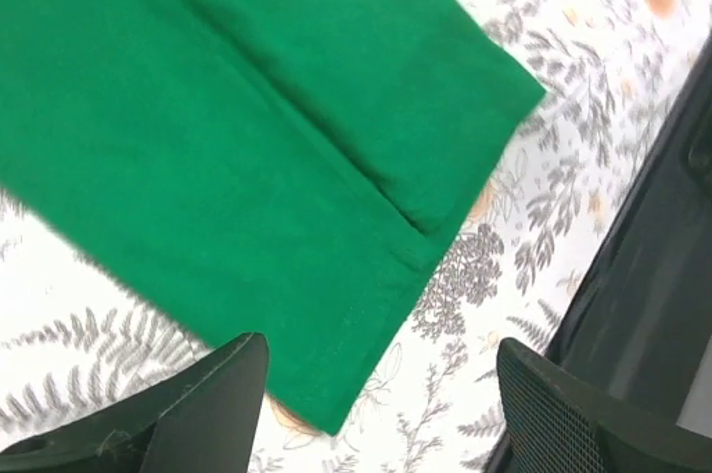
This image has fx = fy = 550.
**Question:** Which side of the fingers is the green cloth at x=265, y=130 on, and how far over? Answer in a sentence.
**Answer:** Measured sideways from the fingers, the position of the green cloth at x=265, y=130 is 2.2in left.

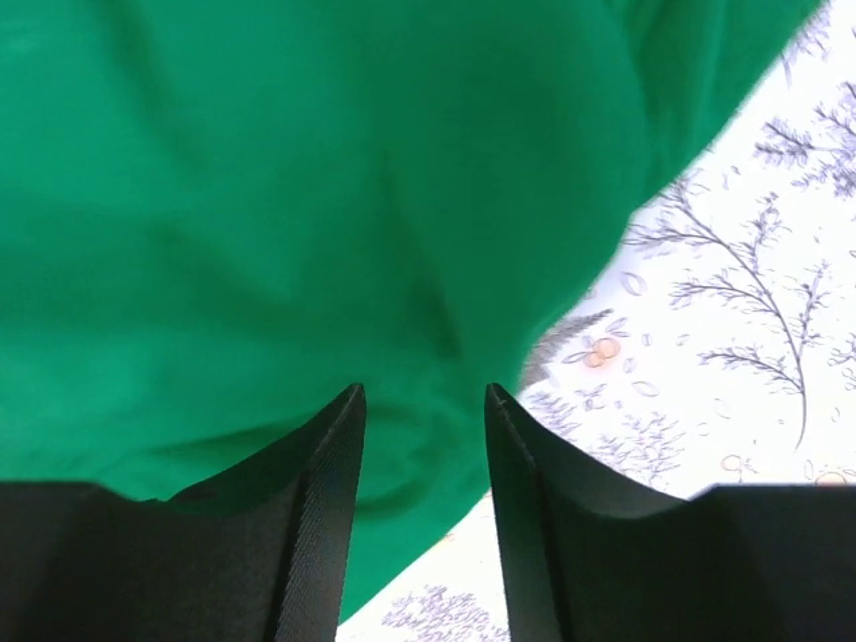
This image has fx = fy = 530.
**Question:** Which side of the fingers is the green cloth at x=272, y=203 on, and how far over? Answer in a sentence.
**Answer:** Measured sideways from the fingers, the position of the green cloth at x=272, y=203 is 2.1in left.

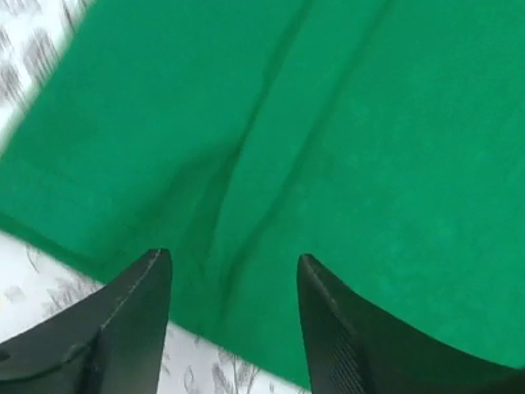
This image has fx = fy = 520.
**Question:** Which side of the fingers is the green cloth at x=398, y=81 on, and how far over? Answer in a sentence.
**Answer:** Measured sideways from the fingers, the position of the green cloth at x=398, y=81 is 2.3in right.

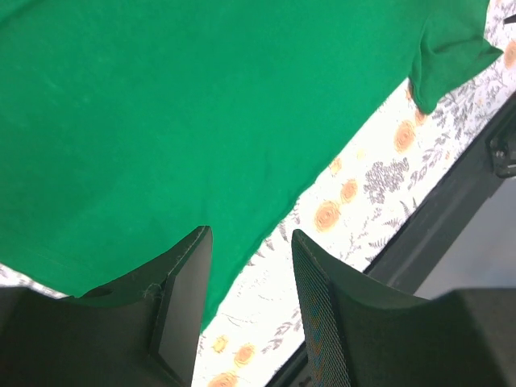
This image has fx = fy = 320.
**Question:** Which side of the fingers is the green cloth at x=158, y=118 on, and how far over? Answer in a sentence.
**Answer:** Measured sideways from the fingers, the position of the green cloth at x=158, y=118 is 2.7in left.

